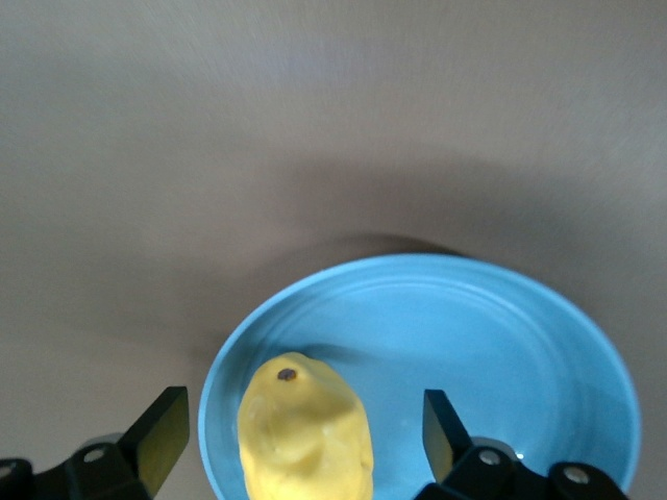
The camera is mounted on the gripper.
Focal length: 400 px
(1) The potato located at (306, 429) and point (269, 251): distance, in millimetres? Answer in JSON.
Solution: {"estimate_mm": 80}
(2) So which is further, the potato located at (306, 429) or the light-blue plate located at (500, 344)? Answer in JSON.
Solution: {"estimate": "light-blue plate"}
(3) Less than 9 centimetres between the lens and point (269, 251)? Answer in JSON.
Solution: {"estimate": false}
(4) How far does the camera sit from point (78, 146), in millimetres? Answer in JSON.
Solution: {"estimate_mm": 180}
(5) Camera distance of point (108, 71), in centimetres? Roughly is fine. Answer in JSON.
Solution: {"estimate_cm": 17}
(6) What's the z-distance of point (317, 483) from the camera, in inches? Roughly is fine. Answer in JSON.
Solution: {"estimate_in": 6}
